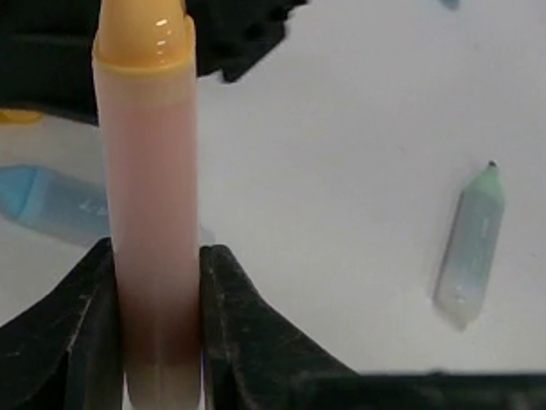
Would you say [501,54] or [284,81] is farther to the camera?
[501,54]

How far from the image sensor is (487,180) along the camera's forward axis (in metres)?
0.40

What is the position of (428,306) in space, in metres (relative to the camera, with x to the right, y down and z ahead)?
(0.075, 0.049, 0.355)

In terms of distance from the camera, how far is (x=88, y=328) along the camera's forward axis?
9.5 centimetres

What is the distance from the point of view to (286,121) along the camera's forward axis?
35.3 cm

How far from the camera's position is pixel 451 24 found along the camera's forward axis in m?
0.47

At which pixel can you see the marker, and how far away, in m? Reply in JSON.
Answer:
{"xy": [148, 189], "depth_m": 0.101}

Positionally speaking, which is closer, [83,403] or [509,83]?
[83,403]

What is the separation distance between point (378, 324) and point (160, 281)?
0.23 m

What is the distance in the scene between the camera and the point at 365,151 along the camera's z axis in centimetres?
37.4

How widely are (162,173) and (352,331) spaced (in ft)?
0.78

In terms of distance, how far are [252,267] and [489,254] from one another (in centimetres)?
13.9

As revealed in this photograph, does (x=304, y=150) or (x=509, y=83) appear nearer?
(x=304, y=150)

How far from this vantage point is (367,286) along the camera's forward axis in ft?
1.11

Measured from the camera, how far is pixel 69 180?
26.9 cm

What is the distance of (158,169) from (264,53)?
127 millimetres

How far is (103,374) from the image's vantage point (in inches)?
3.09

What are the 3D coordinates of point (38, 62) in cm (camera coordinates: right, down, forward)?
(-7.1, -4.3, 20.6)
